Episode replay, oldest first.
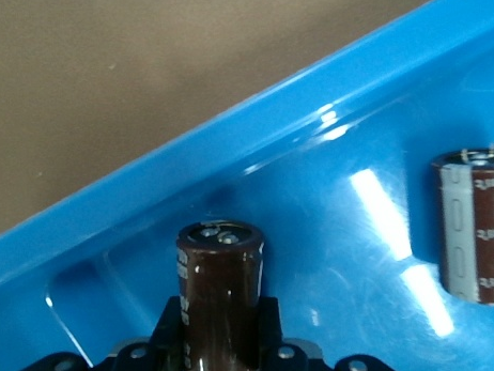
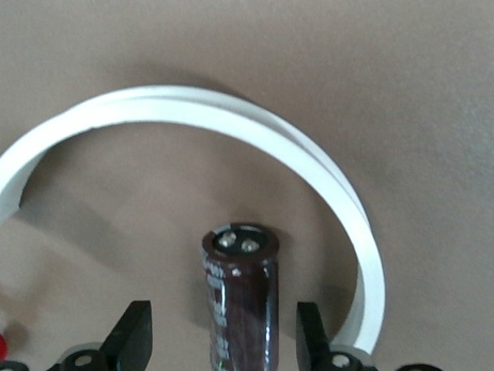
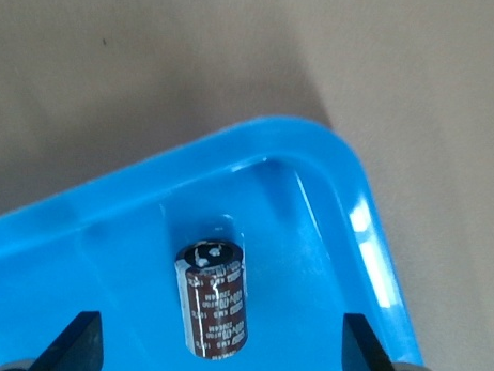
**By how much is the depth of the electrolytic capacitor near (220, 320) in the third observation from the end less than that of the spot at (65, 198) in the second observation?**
45 millimeters.

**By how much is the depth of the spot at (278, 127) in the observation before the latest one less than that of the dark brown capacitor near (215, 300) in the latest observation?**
30 millimeters.

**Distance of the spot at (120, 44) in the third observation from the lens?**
168 millimeters.

